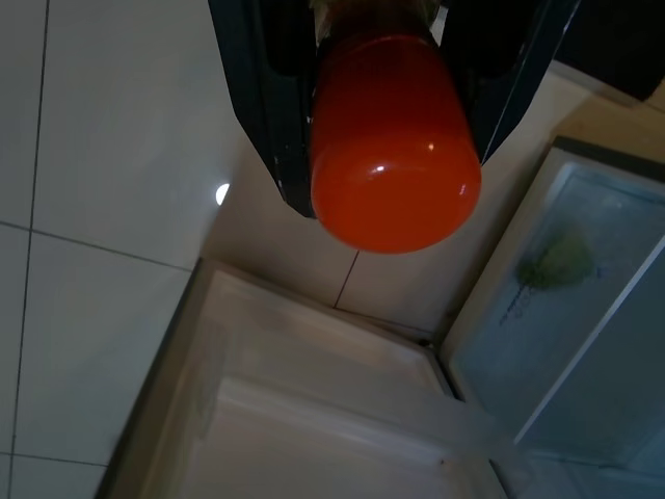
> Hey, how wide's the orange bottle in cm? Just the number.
2.5
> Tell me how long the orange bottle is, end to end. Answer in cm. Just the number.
3.6
